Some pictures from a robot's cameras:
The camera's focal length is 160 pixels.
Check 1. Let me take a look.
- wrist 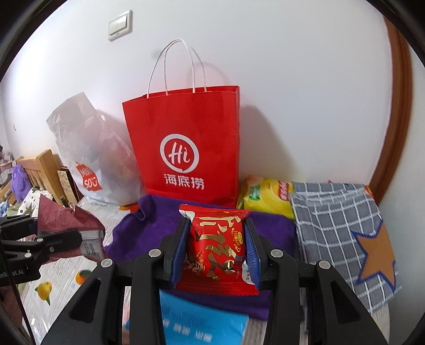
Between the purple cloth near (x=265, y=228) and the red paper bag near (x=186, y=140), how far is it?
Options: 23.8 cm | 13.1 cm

23.8 cm

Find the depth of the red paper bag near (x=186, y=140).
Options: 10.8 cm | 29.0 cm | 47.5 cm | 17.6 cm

29.0 cm

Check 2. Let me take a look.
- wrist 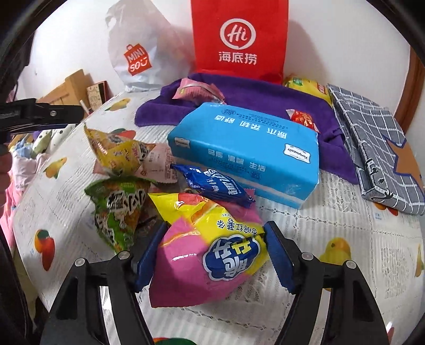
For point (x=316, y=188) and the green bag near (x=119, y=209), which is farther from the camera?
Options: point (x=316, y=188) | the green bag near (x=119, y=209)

point (x=316, y=188)

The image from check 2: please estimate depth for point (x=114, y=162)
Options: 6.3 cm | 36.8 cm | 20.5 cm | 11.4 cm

11.4 cm

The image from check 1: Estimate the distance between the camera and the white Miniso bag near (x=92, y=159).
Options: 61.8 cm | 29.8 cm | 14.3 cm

29.8 cm

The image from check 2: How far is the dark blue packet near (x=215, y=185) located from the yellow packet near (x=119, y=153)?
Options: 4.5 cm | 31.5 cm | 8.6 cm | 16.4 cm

8.6 cm

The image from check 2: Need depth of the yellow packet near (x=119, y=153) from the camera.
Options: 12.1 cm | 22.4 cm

12.1 cm

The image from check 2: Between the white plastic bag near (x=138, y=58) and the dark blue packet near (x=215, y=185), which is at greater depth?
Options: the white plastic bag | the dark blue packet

the white plastic bag

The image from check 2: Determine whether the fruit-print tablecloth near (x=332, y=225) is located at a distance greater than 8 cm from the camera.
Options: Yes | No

Yes

